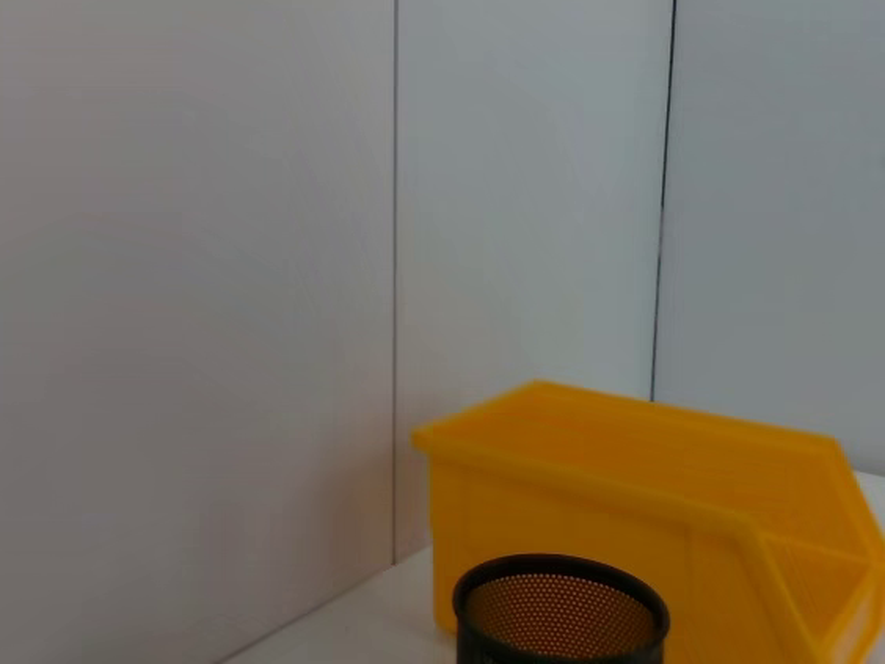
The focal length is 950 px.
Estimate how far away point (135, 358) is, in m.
0.450
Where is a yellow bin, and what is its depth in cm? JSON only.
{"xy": [634, 509], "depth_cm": 44.7}
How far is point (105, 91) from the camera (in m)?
0.420
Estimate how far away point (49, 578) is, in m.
0.428
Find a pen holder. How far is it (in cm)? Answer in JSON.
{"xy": [557, 617], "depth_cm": 41.1}
